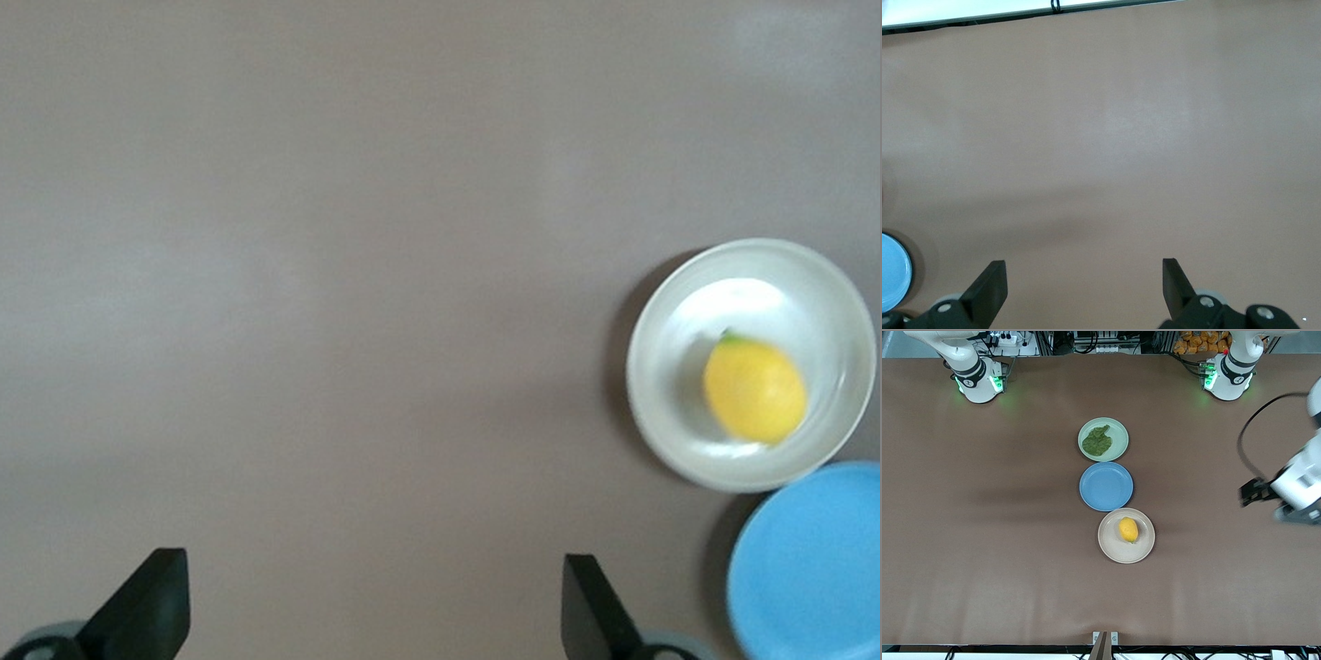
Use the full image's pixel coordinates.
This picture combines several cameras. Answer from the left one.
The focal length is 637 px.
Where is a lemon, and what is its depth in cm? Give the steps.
Pixel: (754, 390)
Opposite edges: (738, 438), (769, 346)
Apparent span = √((769 − 738)² + (438 − 346)²) = 97 px
Real span ≈ 7.2 cm
Depth = focal length × real span / apparent span = 637 × 7.2 / 97 = 47.3 cm
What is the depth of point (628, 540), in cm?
52.4
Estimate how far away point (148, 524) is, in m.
0.513
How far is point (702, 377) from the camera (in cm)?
50.4
